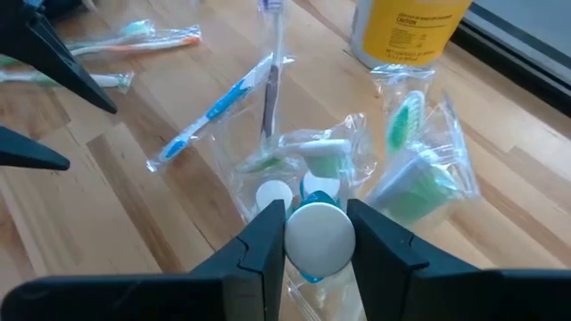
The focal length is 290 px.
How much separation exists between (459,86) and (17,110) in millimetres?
495

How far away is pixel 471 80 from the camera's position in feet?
1.057

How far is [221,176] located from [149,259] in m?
0.096

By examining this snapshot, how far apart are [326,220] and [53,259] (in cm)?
28.4

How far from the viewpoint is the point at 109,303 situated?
35 millimetres

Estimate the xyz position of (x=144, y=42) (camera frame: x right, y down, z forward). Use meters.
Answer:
(-0.181, -0.146, 0.355)

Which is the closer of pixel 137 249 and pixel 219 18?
pixel 137 249

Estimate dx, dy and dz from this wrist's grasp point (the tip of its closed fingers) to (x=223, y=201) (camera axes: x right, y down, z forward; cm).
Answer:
(-7.4, 2.0, 16.1)

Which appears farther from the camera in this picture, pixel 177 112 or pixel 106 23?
pixel 106 23

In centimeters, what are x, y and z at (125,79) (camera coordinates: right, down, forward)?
(-19.1, -9.3, 33.0)

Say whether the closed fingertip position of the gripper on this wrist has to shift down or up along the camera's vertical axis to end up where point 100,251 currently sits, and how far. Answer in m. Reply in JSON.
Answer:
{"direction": "down", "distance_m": 0.063}

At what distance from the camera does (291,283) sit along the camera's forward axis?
0.237 meters

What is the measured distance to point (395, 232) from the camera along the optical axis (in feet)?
0.251

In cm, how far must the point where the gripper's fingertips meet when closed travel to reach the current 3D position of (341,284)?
15.5

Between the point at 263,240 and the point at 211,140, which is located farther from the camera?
the point at 211,140

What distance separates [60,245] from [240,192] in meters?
0.168

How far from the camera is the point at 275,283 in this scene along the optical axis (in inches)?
3.02

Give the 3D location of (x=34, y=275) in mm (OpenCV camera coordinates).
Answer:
(-223, 99, 248)

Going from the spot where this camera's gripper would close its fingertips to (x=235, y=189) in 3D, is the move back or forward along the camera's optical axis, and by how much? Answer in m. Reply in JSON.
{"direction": "forward", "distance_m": 0.165}

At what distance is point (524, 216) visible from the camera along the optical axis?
25.5 centimetres

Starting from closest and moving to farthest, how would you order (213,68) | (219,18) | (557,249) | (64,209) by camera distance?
(557,249) < (64,209) < (213,68) < (219,18)

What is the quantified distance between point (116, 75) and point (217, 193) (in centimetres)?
19.6

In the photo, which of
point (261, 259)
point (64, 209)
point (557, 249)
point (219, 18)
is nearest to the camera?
point (261, 259)

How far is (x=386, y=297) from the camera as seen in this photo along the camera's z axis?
70mm

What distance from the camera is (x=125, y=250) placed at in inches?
10.02

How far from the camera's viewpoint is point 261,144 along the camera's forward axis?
0.934 ft

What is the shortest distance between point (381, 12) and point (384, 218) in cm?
24.3
